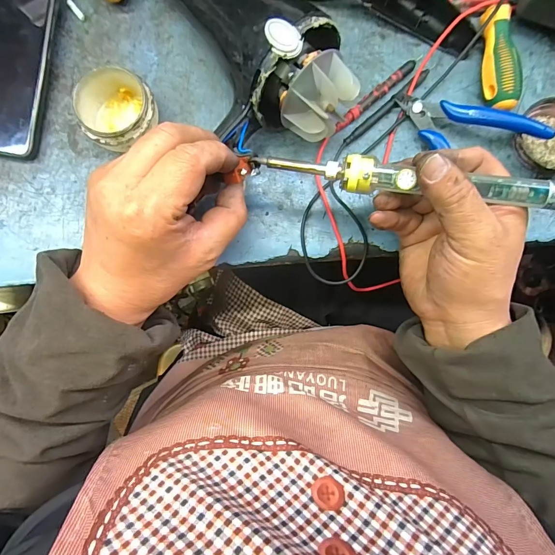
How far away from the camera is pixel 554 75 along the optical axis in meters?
0.327

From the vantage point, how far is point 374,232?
312 millimetres

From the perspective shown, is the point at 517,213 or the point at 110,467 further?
the point at 517,213

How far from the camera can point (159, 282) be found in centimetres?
23.0

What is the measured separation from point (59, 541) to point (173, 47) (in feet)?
1.209

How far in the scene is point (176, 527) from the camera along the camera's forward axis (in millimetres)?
161

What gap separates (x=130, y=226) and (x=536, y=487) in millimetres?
335

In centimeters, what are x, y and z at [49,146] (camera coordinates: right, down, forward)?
(-20.4, -11.7, 31.9)

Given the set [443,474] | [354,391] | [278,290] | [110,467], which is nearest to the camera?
[110,467]

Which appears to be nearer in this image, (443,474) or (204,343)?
(443,474)

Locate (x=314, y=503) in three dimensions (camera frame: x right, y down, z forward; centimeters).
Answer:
(1.9, 11.6, 18.3)

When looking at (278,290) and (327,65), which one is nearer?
(327,65)

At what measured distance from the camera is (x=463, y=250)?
22.8 cm

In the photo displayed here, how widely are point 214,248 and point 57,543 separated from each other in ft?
0.558

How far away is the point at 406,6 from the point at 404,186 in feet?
0.645

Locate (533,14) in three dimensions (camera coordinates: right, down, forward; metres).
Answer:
(0.218, -0.224, 0.305)

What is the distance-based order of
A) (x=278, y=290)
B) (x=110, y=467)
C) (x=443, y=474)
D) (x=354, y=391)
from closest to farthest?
(x=110, y=467)
(x=443, y=474)
(x=354, y=391)
(x=278, y=290)

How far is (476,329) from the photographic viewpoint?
0.826 ft

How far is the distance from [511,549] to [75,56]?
48.4 cm

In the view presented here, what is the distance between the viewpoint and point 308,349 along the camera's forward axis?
344 mm

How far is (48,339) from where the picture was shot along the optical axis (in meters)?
0.226

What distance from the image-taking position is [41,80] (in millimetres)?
307

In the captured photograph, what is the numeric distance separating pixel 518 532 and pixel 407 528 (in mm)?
87
